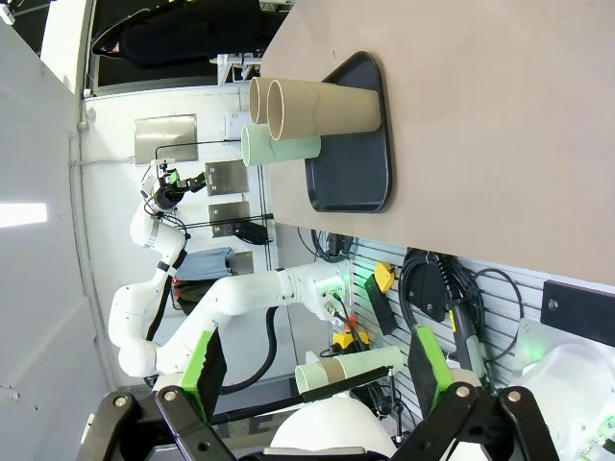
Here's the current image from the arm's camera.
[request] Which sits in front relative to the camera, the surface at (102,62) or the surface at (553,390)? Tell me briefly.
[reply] Looks like the surface at (553,390).
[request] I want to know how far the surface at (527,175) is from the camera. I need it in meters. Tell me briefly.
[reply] Estimated at 0.28 meters.
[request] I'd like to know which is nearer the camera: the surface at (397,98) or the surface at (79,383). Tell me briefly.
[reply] Looks like the surface at (397,98).
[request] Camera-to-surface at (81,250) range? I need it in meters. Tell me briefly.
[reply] Somewhere near 3.41 meters.
